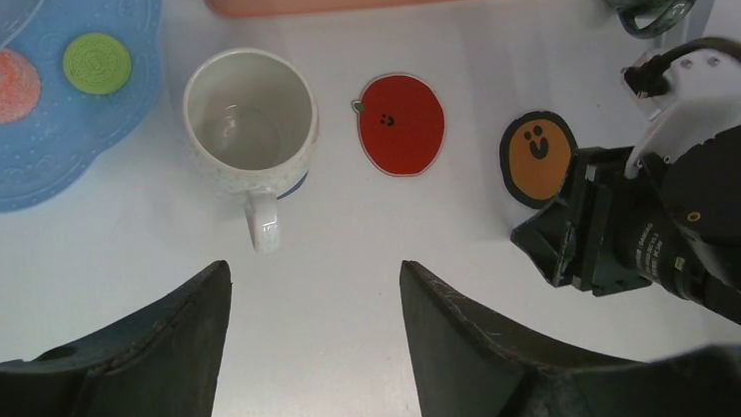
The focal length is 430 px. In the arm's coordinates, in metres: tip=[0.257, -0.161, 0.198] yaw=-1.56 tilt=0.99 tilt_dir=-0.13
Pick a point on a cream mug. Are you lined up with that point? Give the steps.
Cream mug: at (248, 100)
Where the gripper would land if lowered straight down: (264, 264)
Gap right in the picture ≈ -0.016 m
Gap up in the picture ≈ 0.120 m
Picture right, in the arm's axes = (cos(yaw), sin(yaw)) = (cos(-1.56), sin(-1.56)) = (0.011, -1.000)
Picture up, in the arm's axes = (-sin(yaw), cos(yaw)) = (1.000, 0.011)
Move = gap right · picture right + gap up · picture up = -0.016 · (0.011, -1.000) + 0.120 · (1.000, 0.011) = (0.120, 0.017) m
Goal = tip + move = (0.257, -0.161) + (0.120, 0.017) = (0.377, -0.144) m
Distance to move = √(0.120² + 0.017²) = 0.121 m
Lined up (within 0.02 m)? 0.121 ≥ 0.02, so no
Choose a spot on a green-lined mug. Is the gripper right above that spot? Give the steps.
Green-lined mug: at (651, 3)
Where the gripper would land if lowered straight down: (264, 264)
Gap right in the picture ≈ 0.331 m
Gap up in the picture ≈ 0.226 m
Picture right, in the arm's axes = (cos(yaw), sin(yaw)) = (cos(-1.56), sin(-1.56)) = (0.011, -1.000)
Picture up, in the arm's axes = (-sin(yaw), cos(yaw)) = (1.000, 0.011)
Move = gap right · picture right + gap up · picture up = 0.331 · (0.011, -1.000) + 0.226 · (1.000, 0.011) = (0.230, -0.329) m
Goal = tip + move = (0.257, -0.161) + (0.230, -0.329) = (0.487, -0.490) m
Distance to move = √(0.230² + (-0.329)²) = 0.401 m
Lined up (within 0.02 m)? 0.401 ≥ 0.02, so no
